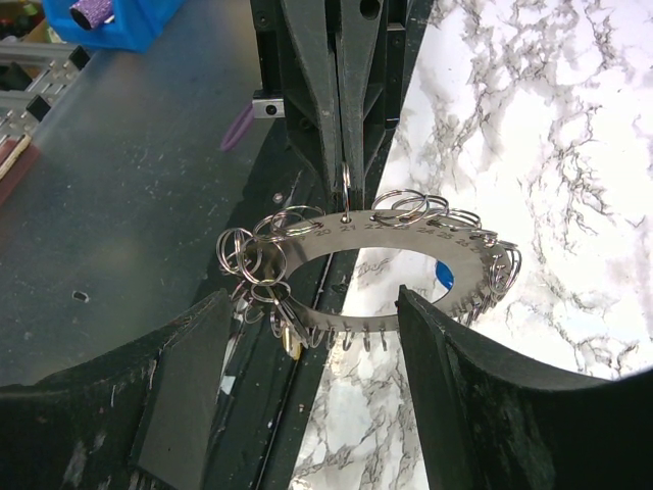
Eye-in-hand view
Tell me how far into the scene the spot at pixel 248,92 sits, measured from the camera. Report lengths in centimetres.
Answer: Approximately 55.7 centimetres.
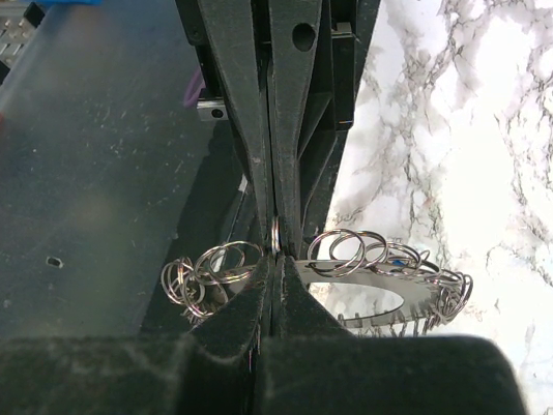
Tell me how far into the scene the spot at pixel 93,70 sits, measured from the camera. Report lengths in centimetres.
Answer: Approximately 58.5 centimetres.
